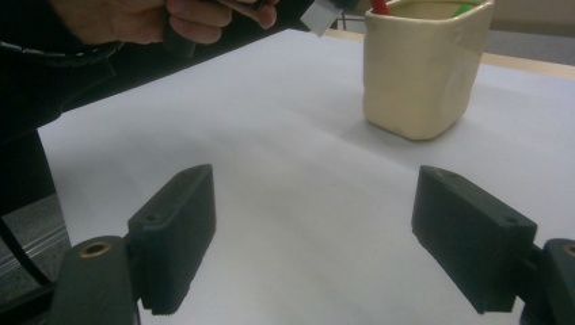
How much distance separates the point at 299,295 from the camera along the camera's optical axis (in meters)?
0.183

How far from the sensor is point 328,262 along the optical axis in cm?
19.8

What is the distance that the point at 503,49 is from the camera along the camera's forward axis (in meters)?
1.724

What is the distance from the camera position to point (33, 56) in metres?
0.217

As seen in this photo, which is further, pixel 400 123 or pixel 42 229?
pixel 42 229

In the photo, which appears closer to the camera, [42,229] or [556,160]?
[556,160]

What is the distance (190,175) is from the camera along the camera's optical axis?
0.092 meters

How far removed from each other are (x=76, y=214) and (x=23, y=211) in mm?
1329

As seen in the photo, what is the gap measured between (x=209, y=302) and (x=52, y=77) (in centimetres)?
21.9

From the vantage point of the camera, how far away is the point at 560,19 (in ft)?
4.066

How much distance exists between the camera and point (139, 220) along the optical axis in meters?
0.067

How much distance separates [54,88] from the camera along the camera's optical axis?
0.804 feet

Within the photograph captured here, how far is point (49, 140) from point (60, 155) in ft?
0.180

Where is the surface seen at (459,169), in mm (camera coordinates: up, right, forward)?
(-6, 146, 249)

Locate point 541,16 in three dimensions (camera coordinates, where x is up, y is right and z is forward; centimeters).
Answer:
(63.0, 110.0, 126.8)

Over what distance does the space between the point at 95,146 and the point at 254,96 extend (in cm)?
20.8

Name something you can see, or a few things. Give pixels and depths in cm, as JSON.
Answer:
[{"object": "cup", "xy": [423, 64], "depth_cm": 23.2}]

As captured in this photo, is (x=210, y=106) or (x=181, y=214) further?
(x=210, y=106)
